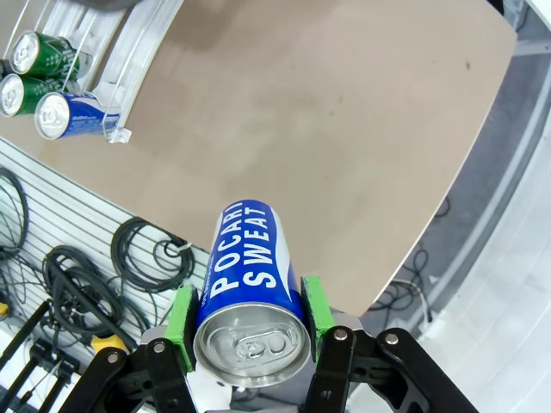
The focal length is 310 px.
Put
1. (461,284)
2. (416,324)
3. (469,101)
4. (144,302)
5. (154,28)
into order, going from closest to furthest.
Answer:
1. (154,28)
2. (469,101)
3. (144,302)
4. (461,284)
5. (416,324)

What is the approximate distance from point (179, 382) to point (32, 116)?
20.72 inches

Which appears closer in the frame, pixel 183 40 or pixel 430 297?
pixel 183 40

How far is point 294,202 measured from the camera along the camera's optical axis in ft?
1.470

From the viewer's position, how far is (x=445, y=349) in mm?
1370

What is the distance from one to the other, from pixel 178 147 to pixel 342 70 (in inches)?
9.88

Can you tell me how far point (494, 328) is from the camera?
3.751ft

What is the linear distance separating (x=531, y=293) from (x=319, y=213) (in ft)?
4.136

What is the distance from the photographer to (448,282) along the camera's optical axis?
1.568 meters

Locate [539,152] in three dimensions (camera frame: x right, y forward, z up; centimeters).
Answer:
(145.4, 126.4, 34.1)

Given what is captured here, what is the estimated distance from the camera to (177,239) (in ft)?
1.949

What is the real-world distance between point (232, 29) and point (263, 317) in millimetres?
388

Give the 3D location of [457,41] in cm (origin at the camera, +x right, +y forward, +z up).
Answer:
(28.3, 37.8, 27.0)

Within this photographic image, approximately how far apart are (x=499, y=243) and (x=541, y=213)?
292mm

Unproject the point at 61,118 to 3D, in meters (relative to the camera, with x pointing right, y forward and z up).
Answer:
(-0.226, 0.264, 0.101)

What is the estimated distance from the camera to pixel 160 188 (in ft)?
1.423

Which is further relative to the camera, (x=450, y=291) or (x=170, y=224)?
(x=450, y=291)

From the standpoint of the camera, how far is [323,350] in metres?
0.093

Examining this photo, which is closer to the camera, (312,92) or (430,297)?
(312,92)

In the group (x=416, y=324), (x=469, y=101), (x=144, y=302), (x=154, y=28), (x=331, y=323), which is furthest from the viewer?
(x=416, y=324)

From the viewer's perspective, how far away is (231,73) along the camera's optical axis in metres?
0.389

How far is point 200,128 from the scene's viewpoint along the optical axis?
41.0cm

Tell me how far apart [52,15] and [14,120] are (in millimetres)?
190
